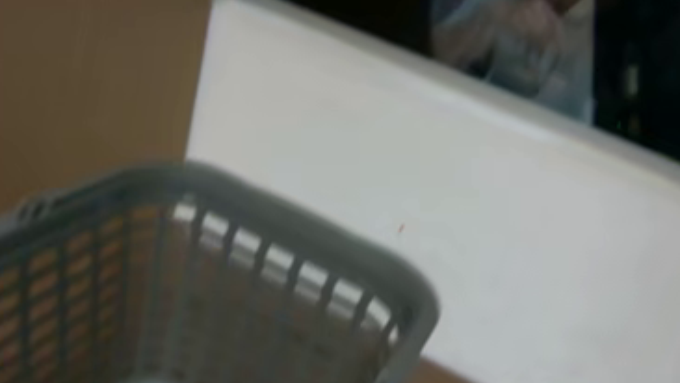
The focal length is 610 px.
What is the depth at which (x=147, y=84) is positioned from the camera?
2.503 feet

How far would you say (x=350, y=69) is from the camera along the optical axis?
0.762 metres

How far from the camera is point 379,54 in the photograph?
2.456ft

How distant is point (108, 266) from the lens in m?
0.532

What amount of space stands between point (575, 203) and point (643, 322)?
169mm

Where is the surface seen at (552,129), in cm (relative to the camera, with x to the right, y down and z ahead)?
(24.6, -7.1, 69.2)

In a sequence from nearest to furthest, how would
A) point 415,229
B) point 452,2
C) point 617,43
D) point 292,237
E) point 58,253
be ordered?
1. point 58,253
2. point 292,237
3. point 617,43
4. point 452,2
5. point 415,229

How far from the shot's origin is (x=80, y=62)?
656mm

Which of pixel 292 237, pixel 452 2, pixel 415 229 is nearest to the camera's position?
pixel 292 237

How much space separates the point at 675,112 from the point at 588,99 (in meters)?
0.094

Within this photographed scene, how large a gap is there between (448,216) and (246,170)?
0.296 meters

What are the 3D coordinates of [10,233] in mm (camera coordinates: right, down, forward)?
(-224, 29, 418)

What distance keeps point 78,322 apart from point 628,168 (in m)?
0.583

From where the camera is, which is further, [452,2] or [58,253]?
[452,2]

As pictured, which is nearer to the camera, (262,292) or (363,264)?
(363,264)

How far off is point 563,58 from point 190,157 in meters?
0.528

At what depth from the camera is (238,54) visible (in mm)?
817

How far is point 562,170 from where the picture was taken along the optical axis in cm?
69.2

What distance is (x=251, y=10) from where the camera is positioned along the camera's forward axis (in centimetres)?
79.3

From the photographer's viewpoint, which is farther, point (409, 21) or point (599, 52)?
point (409, 21)

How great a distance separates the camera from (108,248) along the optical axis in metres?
0.524

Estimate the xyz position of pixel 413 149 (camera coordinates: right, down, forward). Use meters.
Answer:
(0.092, -0.051, 0.757)

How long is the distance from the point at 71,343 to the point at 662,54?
25.93 inches
